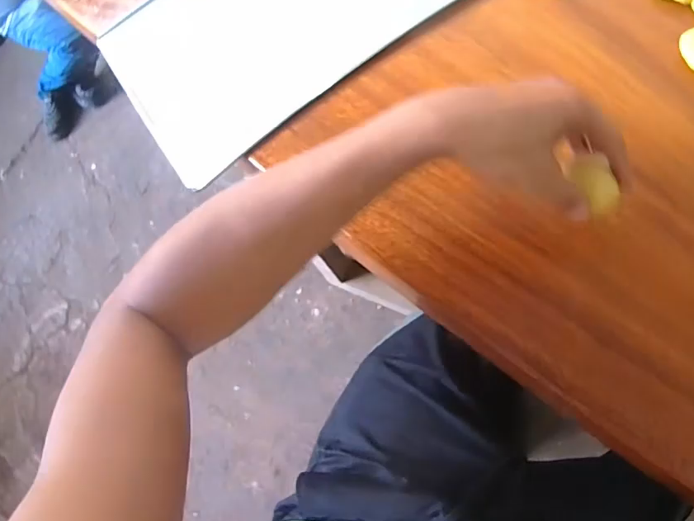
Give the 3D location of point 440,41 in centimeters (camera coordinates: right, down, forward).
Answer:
(8.5, -21.4, 45.8)

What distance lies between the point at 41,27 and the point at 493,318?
163.5cm

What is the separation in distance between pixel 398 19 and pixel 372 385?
398mm

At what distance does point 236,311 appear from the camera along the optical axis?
0.316m

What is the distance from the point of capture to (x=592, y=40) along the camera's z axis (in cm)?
42.7

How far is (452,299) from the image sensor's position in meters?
0.368

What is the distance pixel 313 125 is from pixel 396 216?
0.403ft

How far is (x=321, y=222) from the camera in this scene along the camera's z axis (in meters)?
0.297

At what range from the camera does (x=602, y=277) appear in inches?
13.65

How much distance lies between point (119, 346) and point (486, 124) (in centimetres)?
23.6

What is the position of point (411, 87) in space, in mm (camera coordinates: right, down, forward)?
(54, -156, 436)

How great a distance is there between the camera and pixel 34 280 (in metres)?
1.486

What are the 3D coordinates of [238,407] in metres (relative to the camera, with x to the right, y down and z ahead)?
(-0.269, 0.347, 1.168)

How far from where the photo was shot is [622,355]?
1.046ft

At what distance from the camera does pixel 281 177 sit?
11.37 inches

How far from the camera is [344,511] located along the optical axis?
1.516ft
